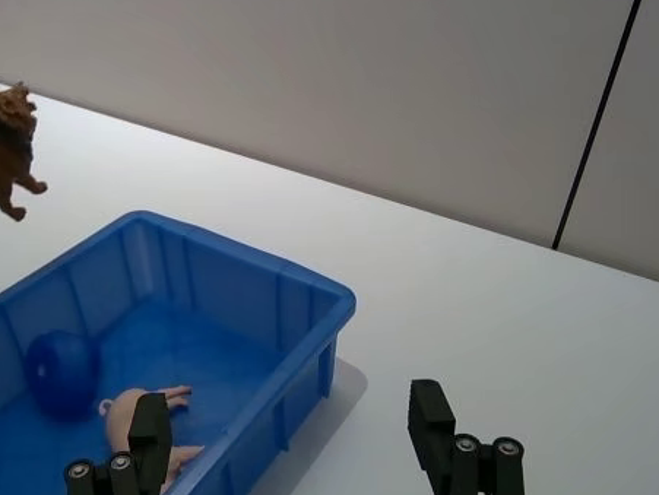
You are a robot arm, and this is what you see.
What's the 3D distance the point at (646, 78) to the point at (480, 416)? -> 25.7 centimetres
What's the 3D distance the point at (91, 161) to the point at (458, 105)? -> 38.1 centimetres
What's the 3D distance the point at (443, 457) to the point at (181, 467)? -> 17.9 centimetres
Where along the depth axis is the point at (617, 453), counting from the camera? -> 33.9 centimetres
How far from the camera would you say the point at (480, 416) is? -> 35.5 centimetres
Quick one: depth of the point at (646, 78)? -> 41.3 centimetres
